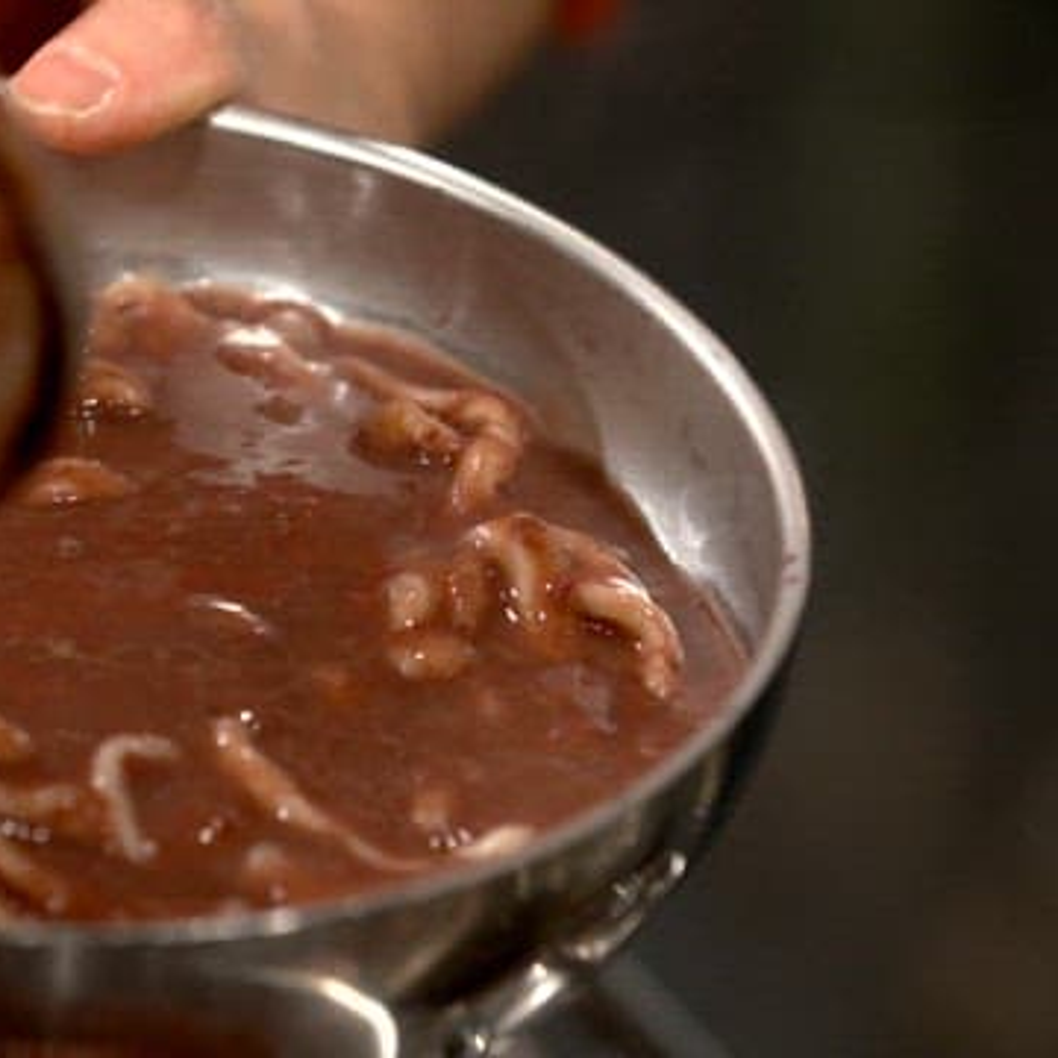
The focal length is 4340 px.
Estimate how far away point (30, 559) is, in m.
0.634
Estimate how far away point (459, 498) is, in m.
0.662
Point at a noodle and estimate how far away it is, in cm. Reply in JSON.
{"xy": [289, 794], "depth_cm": 58.8}
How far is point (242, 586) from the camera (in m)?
0.633
